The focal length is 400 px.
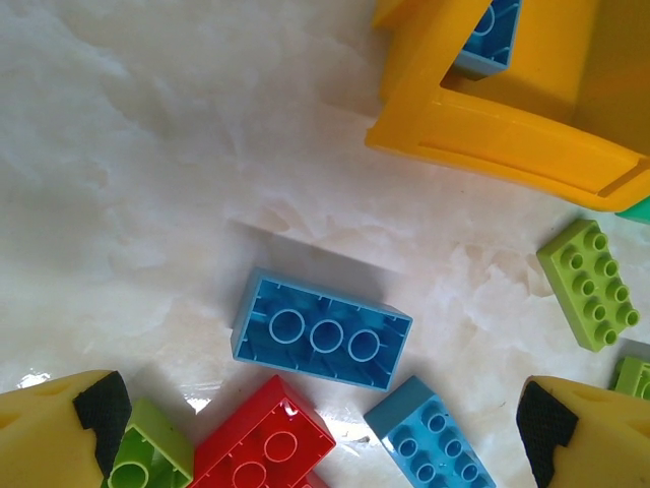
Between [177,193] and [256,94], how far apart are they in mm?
49

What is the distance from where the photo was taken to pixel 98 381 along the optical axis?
8.3 cm

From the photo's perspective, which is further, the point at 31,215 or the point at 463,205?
the point at 463,205

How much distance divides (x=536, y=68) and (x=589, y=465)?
0.565 feet

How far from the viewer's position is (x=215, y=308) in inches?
6.32

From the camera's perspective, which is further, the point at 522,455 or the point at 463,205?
the point at 522,455

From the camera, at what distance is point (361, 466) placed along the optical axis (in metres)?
0.188

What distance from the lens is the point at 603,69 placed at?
17.9cm

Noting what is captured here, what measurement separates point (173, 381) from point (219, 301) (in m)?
0.037

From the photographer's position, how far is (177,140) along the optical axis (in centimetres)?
14.9

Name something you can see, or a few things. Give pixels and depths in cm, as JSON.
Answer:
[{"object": "upturned blue lego", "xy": [323, 330], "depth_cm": 15.6}]

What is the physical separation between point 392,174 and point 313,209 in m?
0.039

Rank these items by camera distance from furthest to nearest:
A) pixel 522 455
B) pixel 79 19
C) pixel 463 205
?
1. pixel 522 455
2. pixel 463 205
3. pixel 79 19

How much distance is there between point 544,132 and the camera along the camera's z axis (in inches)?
5.41

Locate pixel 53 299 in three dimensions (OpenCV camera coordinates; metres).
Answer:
(-0.097, 0.019, 0.144)

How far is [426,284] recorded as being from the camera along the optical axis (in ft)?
0.606

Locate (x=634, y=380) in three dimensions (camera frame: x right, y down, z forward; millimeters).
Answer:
(169, 71, 212)

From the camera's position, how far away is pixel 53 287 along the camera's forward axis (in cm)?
14.4
